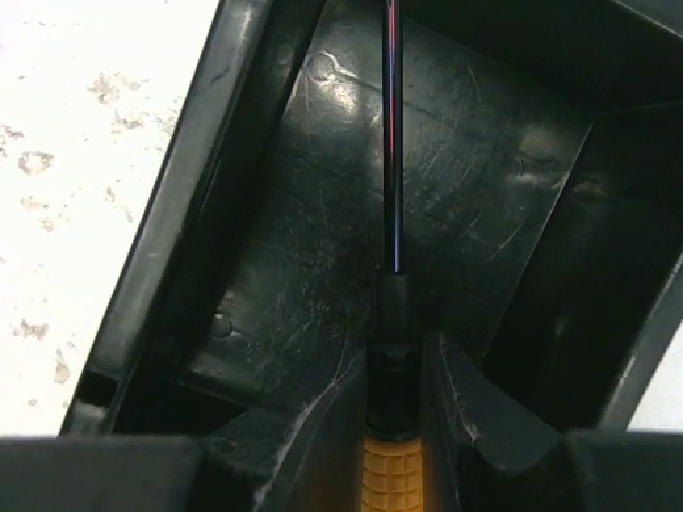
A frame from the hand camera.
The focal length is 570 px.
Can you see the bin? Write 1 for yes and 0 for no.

1

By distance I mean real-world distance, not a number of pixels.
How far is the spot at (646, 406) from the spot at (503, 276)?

roughly 3.2 in

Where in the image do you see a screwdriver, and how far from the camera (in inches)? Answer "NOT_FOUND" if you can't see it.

(393, 504), 4.8 in

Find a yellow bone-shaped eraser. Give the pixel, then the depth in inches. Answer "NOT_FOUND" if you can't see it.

NOT_FOUND

